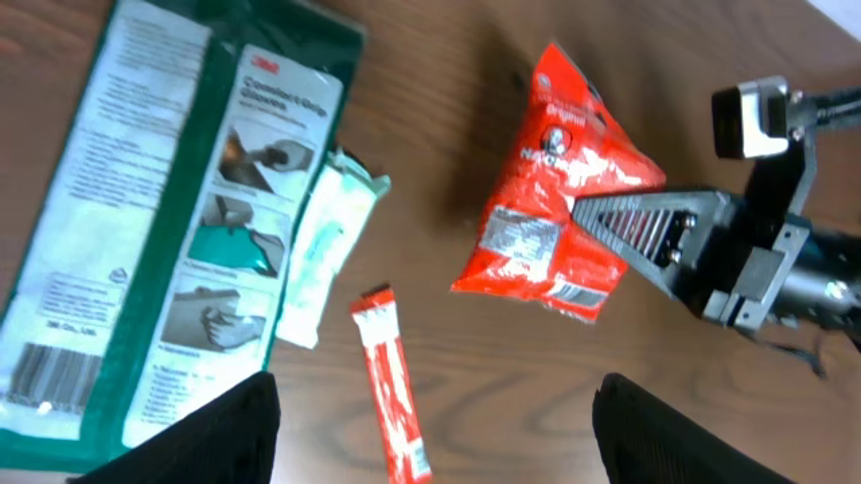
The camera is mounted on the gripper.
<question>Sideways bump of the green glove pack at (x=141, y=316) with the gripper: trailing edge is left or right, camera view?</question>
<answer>Right.</answer>
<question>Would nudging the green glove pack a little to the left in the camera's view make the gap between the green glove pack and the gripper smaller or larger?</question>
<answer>Larger.</answer>
